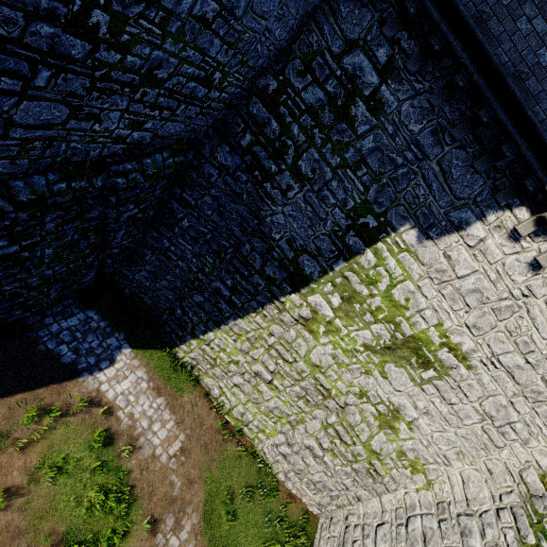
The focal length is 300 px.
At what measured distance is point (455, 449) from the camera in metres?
11.0

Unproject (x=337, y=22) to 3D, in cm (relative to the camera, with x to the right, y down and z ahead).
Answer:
(163, -643, 789)

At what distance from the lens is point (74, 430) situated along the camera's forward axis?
8.45 m

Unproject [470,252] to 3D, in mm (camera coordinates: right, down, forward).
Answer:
(5537, -581, 8706)

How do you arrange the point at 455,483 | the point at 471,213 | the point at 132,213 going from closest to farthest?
the point at 471,213 → the point at 132,213 → the point at 455,483

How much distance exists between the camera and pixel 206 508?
10.1 m

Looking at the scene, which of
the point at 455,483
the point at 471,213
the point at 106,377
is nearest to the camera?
the point at 471,213

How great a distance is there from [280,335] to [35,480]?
804 centimetres

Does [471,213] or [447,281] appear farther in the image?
[447,281]

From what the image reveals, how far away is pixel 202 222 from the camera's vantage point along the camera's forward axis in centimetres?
1063

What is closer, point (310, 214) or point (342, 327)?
point (310, 214)

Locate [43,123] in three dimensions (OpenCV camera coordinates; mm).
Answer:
(-3989, -2604, 5176)

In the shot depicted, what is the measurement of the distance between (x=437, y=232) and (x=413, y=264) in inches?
43.7

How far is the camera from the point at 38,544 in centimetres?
707

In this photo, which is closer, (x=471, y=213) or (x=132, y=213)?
(x=471, y=213)

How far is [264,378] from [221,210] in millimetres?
6664

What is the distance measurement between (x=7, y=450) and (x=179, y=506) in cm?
526

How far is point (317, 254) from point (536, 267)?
5889mm

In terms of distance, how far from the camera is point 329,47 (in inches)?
320

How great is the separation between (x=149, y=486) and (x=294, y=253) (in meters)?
8.68

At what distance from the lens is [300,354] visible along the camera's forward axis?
11.3 meters

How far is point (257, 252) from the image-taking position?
424 inches

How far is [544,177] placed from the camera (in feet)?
23.9
